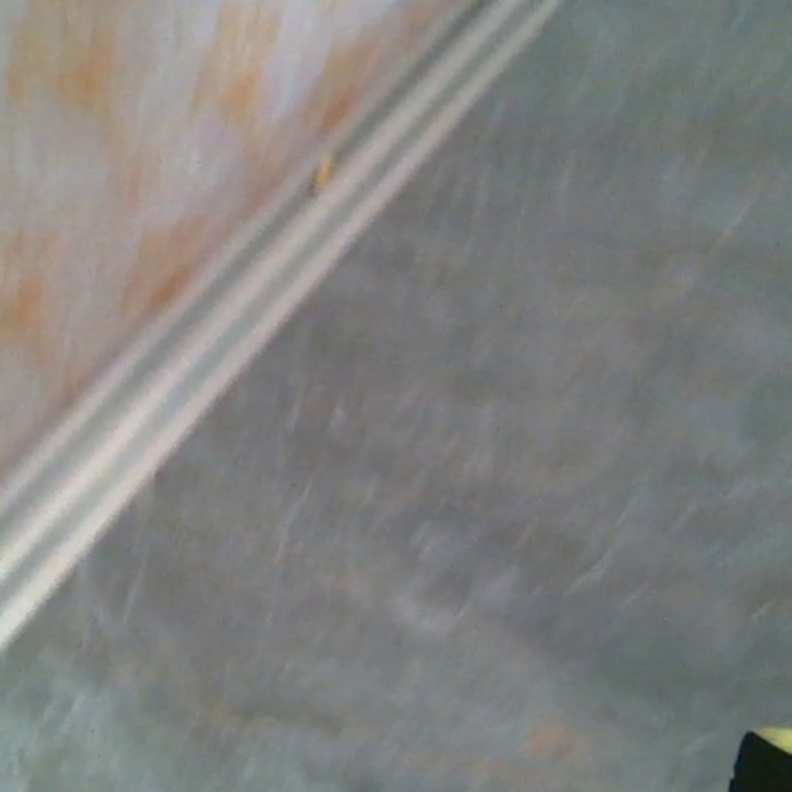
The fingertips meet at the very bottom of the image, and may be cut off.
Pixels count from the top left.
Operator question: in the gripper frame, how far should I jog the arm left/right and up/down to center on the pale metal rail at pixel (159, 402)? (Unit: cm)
Go 7.4 cm left and 3.8 cm down.
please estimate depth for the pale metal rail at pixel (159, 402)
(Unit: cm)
Close to 32.2 cm.
